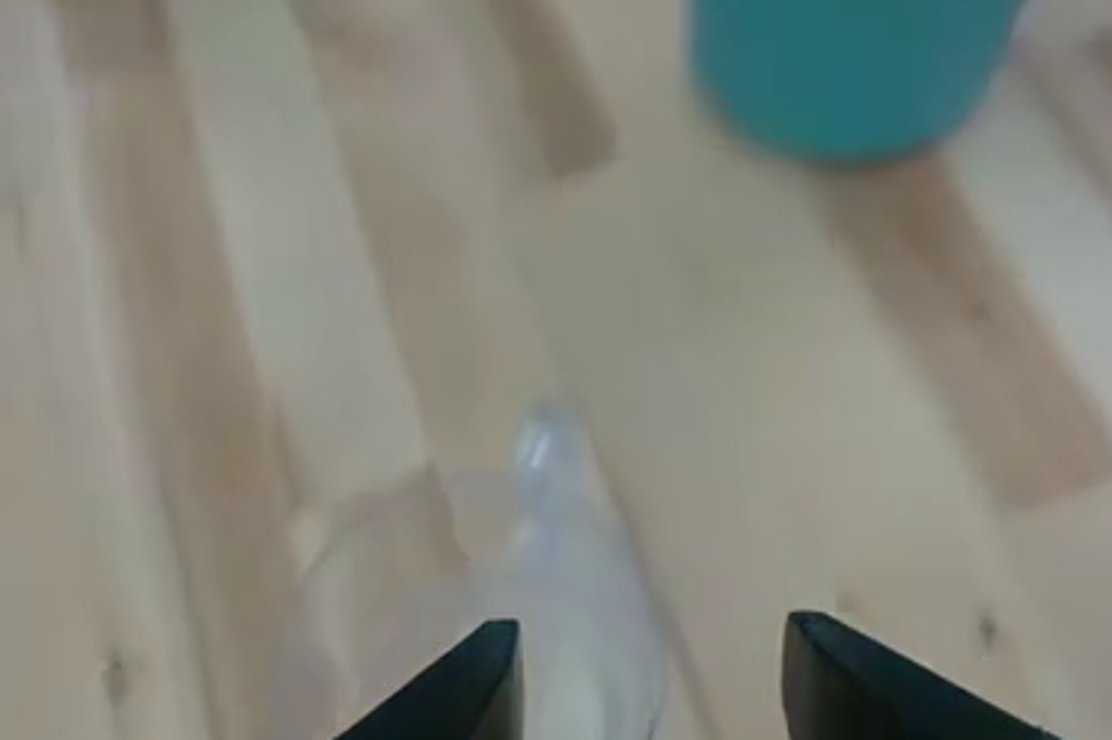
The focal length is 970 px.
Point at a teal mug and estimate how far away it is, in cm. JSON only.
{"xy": [851, 37], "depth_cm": 25.1}
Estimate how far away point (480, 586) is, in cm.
26.2
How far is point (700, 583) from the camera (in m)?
0.256
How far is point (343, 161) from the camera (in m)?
0.318
